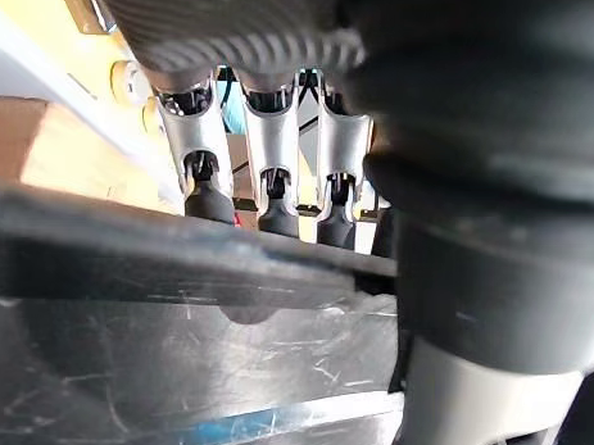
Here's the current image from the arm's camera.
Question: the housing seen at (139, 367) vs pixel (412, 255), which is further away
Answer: the housing seen at (139, 367)

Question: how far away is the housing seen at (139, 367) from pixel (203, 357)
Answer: about 14 millimetres

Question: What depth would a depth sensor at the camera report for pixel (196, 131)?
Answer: about 134 millimetres

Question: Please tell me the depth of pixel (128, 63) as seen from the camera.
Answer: about 777 millimetres

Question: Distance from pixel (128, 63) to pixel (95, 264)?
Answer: about 824 millimetres

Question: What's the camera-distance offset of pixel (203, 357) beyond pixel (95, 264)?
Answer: about 20 millimetres

